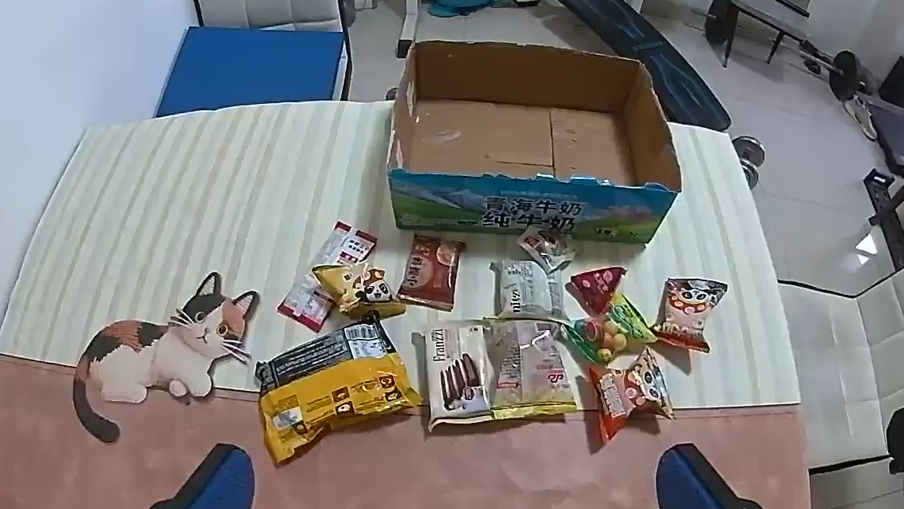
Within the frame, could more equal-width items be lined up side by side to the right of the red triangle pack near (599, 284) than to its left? No.
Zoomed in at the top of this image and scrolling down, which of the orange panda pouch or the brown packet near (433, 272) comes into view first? The brown packet.
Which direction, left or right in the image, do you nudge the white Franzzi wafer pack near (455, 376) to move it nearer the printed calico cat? Left.
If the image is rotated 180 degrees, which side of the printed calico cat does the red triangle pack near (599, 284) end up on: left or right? Left.
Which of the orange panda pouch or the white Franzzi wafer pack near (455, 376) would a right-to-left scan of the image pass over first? The orange panda pouch.
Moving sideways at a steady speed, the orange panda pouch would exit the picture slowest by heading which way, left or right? Left.
